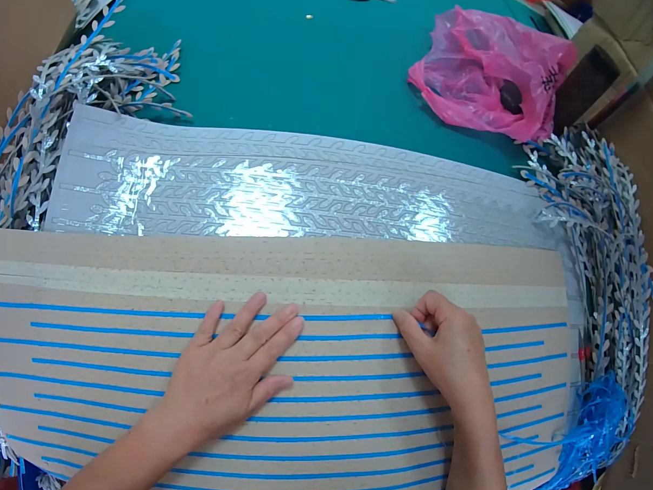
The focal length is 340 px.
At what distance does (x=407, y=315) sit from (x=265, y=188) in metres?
0.226

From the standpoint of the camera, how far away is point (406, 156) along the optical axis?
0.449 metres

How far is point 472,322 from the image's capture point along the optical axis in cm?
33.4

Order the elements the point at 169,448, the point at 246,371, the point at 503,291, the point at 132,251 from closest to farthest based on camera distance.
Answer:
1. the point at 169,448
2. the point at 246,371
3. the point at 132,251
4. the point at 503,291

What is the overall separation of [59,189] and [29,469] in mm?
764

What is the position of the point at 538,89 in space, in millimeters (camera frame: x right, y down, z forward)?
(354, -249, 416)

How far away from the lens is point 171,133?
0.404 meters

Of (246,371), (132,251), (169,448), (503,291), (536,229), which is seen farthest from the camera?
(536,229)

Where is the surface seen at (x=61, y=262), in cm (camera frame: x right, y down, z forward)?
(-31.5, 1.6, 31.0)

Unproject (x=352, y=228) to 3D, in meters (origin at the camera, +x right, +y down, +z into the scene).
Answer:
(0.032, -0.020, 0.402)

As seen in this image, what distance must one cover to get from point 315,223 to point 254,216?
7.1cm

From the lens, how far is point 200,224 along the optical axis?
14.85 inches

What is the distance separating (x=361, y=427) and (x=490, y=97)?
0.546m

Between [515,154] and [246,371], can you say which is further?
[515,154]

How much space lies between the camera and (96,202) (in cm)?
34.4

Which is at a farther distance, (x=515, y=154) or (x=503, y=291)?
(x=515, y=154)

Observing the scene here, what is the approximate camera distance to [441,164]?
45.7 cm

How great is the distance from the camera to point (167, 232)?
1.208ft

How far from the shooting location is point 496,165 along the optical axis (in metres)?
0.481

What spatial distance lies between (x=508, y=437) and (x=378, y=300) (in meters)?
0.271

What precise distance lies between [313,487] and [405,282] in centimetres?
25.8

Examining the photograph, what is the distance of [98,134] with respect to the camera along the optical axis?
349mm

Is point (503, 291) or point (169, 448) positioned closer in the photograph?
point (169, 448)
